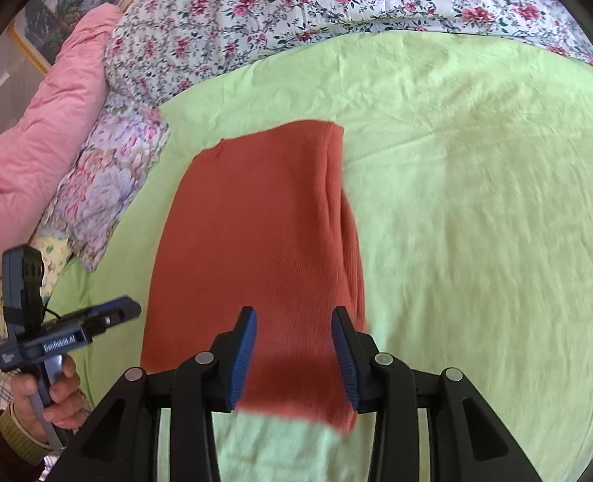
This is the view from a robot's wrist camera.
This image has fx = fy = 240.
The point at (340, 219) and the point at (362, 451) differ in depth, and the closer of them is the point at (362, 451).
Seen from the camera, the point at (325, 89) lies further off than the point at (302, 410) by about 18.0 cm.
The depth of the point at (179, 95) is 44.3 cm.
